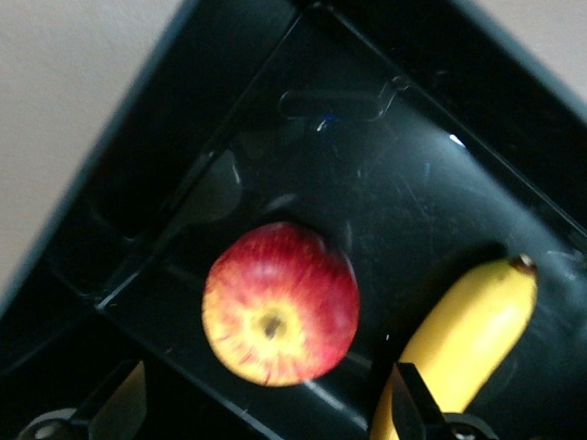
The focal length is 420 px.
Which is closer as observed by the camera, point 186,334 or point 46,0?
point 46,0

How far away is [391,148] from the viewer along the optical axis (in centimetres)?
21.8

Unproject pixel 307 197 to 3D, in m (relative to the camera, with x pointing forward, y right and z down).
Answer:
(0.230, 0.007, -0.012)

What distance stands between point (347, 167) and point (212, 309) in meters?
0.101

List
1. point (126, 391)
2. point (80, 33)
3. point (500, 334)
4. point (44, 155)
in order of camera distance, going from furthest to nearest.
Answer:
point (44, 155) → point (80, 33) → point (500, 334) → point (126, 391)

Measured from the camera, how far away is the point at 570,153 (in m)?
0.146

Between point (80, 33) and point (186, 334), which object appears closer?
point (80, 33)

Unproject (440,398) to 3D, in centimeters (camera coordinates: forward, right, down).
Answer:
(20.8, 7.4, 8.9)

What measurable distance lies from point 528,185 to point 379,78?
0.094 m

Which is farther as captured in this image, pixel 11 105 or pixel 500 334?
pixel 11 105

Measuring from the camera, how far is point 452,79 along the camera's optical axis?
0.171 metres

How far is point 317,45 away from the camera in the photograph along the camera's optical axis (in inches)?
8.20

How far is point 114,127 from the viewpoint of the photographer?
0.127 metres

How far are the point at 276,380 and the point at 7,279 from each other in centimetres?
19.6

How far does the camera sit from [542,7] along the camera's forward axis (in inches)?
7.65

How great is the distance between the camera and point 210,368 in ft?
0.875

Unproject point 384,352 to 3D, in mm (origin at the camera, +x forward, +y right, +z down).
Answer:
(250, 54, 79)

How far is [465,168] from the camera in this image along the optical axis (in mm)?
217

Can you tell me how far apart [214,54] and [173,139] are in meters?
0.042

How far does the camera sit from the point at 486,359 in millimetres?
203

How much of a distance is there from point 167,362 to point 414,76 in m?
0.221

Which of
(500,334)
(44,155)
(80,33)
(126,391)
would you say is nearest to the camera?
(126,391)

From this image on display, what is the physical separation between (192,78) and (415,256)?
0.491ft
